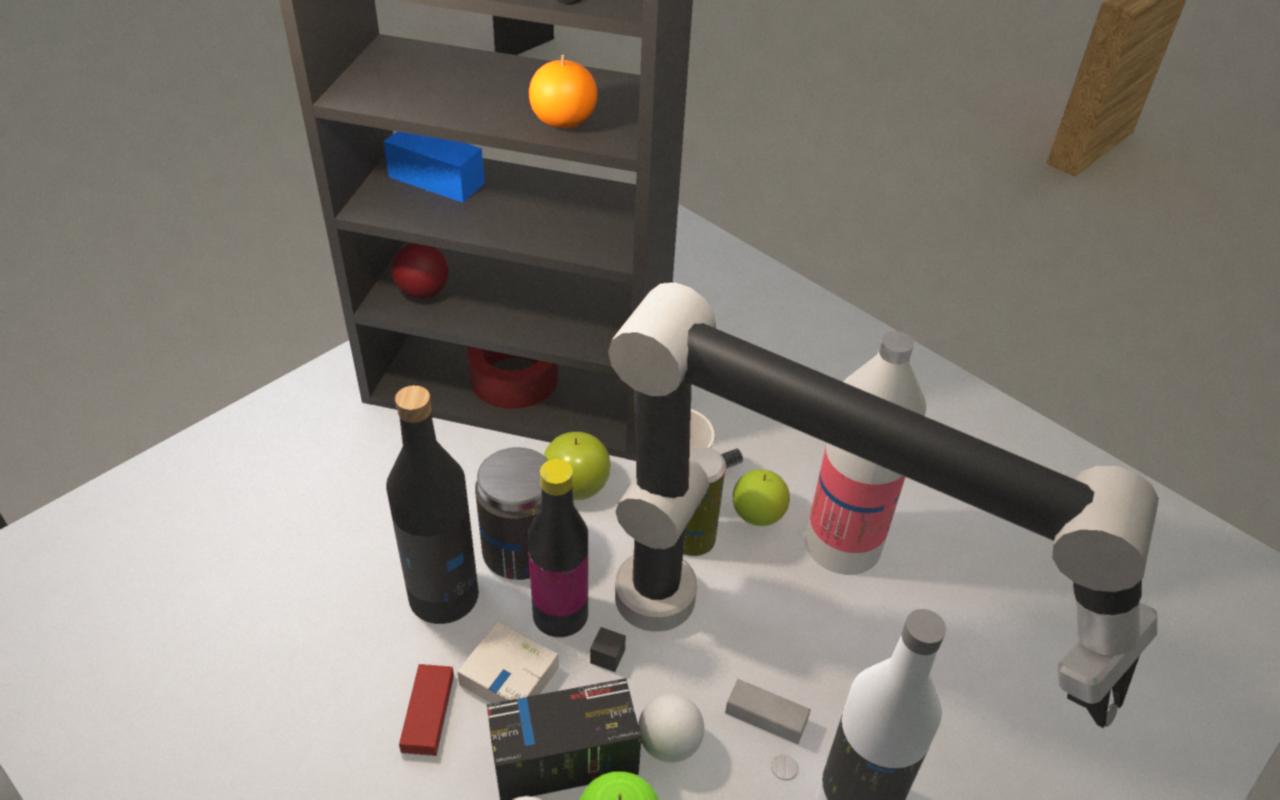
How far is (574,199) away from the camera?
1.221m

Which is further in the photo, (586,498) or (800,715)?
(586,498)

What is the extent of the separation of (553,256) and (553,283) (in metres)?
0.185

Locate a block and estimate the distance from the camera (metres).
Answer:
(607, 649), 1.106 metres

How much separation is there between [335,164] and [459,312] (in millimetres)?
225

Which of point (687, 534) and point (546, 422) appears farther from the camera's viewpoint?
point (546, 422)

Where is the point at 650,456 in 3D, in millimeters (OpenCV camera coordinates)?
(10, 52, 991)

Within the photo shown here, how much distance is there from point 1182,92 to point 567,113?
349.4 cm

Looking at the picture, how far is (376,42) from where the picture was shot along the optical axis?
1.181m

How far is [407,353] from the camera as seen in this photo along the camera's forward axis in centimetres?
143.2

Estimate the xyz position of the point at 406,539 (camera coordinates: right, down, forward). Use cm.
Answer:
(-22.8, 13.6, 105.9)

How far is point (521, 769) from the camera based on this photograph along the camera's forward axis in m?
0.979

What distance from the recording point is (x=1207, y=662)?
1.153 metres

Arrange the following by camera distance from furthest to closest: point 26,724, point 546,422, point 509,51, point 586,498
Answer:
point 509,51
point 546,422
point 586,498
point 26,724

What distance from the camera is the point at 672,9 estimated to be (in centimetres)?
98.7

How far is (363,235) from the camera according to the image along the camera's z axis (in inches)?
49.53

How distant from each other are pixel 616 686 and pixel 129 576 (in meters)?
0.561

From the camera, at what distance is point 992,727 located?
1090 millimetres
